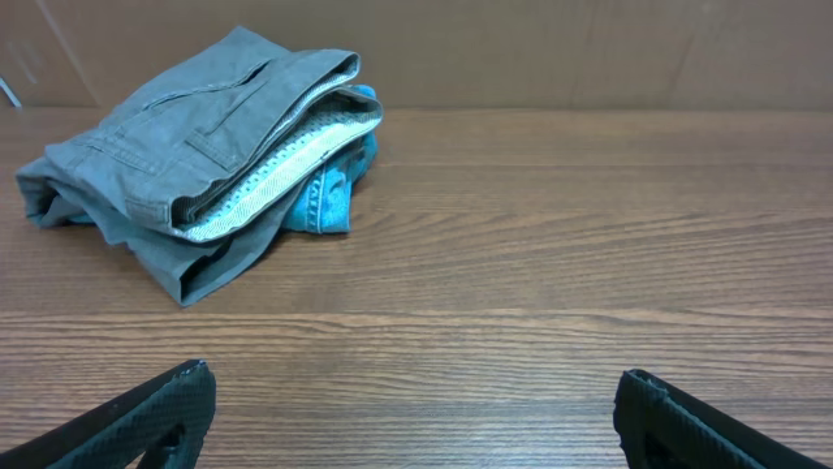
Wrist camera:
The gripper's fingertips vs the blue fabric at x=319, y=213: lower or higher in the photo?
lower
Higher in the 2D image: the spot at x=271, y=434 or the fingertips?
the fingertips
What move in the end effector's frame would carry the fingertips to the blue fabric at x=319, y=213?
left: 83 millimetres, then down: 68 millimetres, then forward: 259 millimetres
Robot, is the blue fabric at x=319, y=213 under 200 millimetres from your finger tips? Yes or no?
no
